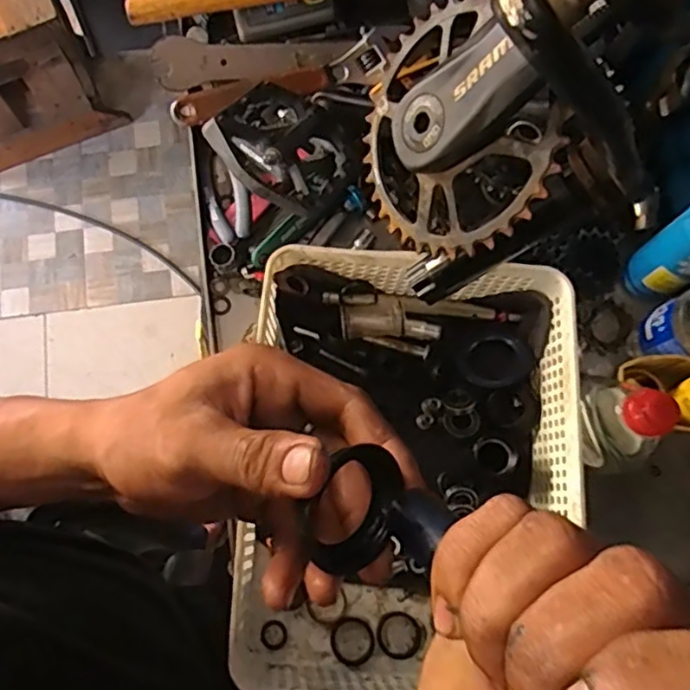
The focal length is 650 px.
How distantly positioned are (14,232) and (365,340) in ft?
4.020

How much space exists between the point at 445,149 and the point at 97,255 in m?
1.301

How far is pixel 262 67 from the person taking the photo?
1.972 feet

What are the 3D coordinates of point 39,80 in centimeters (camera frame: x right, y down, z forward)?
(-64.9, -56.4, 129.2)

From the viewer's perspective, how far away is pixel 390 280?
57.0 cm

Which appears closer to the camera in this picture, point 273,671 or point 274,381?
point 274,381

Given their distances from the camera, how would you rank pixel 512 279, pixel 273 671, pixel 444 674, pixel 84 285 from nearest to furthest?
pixel 444 674
pixel 273 671
pixel 512 279
pixel 84 285

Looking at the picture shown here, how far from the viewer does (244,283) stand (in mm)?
589

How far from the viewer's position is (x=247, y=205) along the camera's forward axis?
574 mm

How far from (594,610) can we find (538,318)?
43.0 cm

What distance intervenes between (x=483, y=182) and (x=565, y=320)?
181 mm

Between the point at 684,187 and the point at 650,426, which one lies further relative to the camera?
the point at 684,187

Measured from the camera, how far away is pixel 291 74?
1.964 feet

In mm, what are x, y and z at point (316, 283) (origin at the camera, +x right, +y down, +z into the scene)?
(-26, -54, 557)

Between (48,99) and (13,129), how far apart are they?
0.118 metres

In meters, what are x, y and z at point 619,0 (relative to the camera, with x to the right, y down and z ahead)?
(0.079, -0.100, 0.192)

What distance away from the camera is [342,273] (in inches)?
21.82

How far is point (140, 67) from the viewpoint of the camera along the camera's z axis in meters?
1.574

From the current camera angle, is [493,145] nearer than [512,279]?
Yes

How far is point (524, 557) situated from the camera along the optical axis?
0.581 ft

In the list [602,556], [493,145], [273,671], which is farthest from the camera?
[273,671]

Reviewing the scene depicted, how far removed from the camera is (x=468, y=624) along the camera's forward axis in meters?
0.181

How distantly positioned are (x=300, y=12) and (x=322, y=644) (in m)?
0.572
